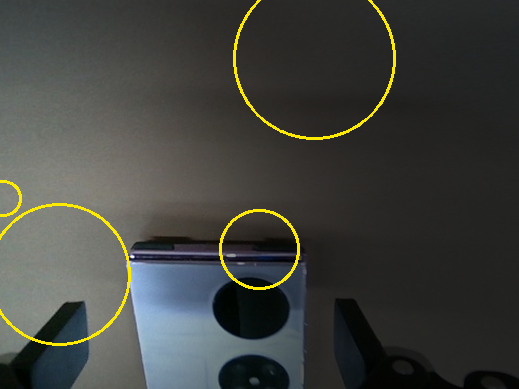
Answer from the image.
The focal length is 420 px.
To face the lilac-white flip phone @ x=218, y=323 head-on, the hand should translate 0.1 in to the right and 0.5 in down.
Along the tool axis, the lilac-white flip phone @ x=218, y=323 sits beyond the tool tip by 0.4 in.
